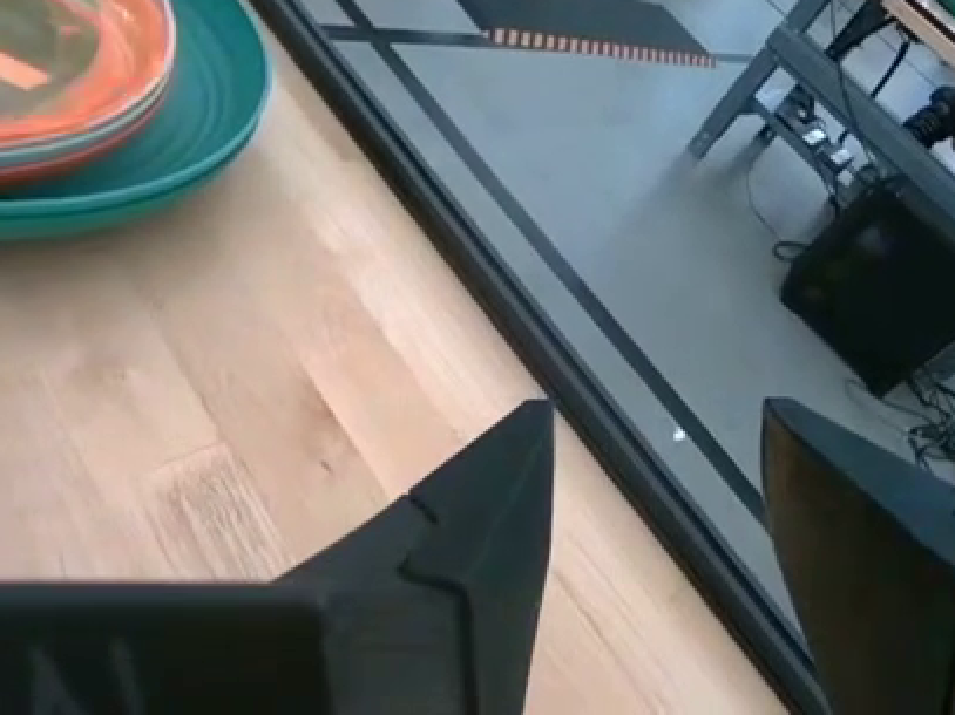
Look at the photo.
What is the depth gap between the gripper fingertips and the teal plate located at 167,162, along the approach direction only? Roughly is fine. 24 centimeters
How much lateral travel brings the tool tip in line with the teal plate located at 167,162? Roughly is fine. 20 centimeters left
